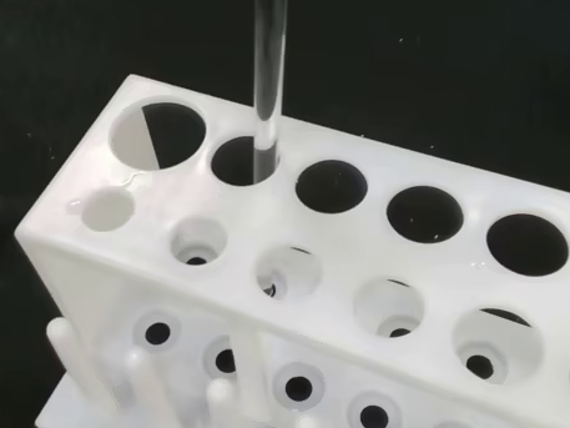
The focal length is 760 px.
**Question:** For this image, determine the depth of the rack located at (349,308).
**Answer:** 20.2 cm

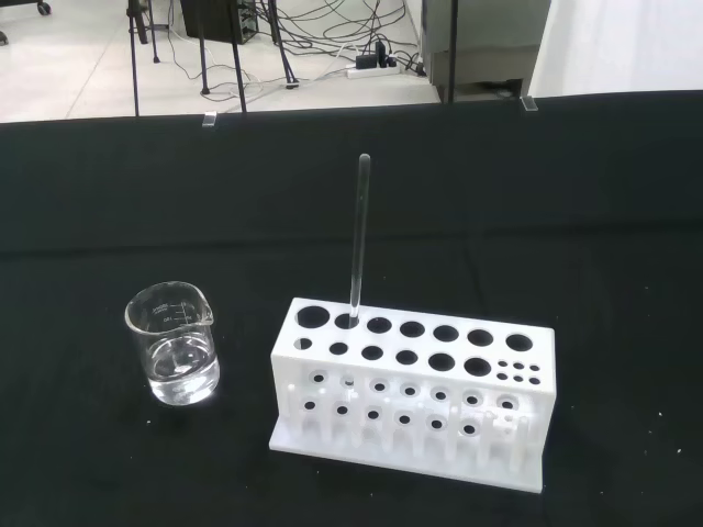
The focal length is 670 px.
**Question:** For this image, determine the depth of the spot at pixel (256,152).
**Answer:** 97.1 cm

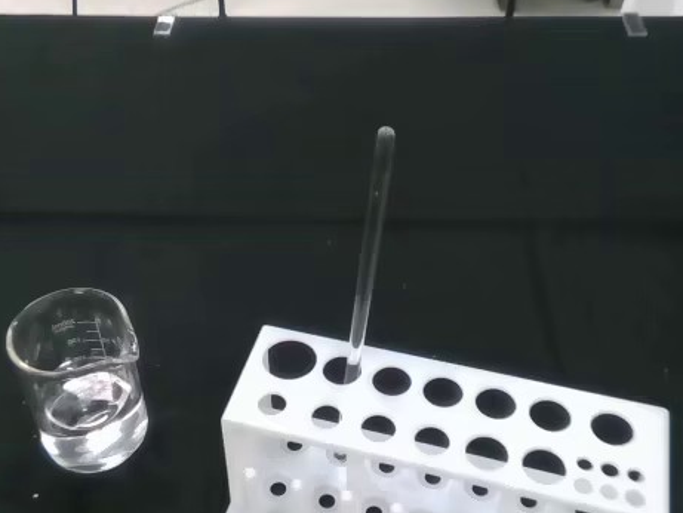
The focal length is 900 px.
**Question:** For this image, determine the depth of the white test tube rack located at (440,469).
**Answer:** 46.0 cm

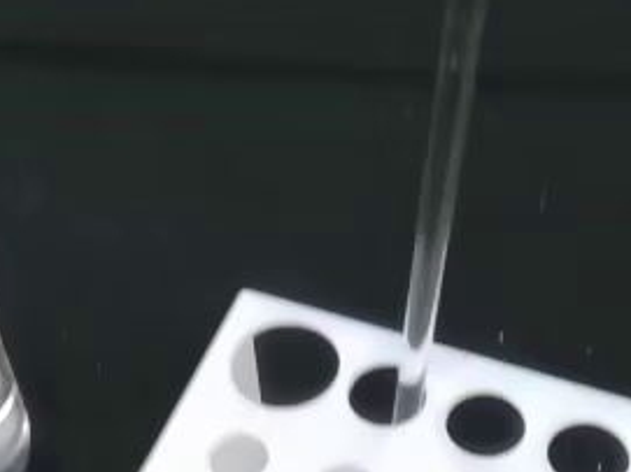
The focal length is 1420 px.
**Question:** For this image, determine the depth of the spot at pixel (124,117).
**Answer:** 60.2 cm

